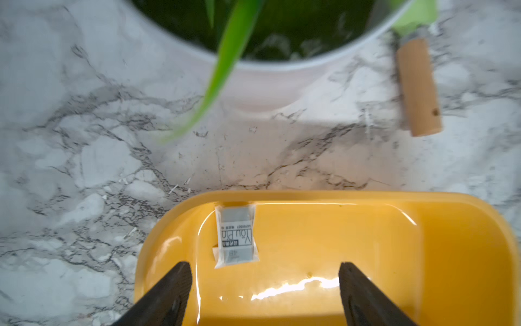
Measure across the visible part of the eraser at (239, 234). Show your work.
True span: about 3.1 cm
Opposite edges: (217, 236), (252, 234)
Apparent span = sqrt((252 - 217)^2 + (236 - 234)^2) = 35 px
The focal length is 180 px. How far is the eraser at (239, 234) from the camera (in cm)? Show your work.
Distance from the camera = focal length * true span / apparent span = 180 * 3.1 / 35 = 15.9 cm
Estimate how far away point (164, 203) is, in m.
0.167
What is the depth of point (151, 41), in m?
0.164
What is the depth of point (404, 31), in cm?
17.2
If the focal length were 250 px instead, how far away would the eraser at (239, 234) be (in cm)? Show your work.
Distance from the camera = focal length * true span / apparent span = 250 * 3.1 / 35 = 22.1 cm
